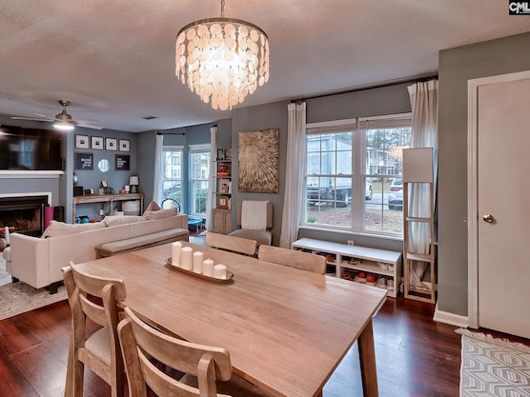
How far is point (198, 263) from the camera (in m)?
1.87
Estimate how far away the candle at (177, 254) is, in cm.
198.4
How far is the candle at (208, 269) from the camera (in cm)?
179.3
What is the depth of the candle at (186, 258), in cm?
192.1
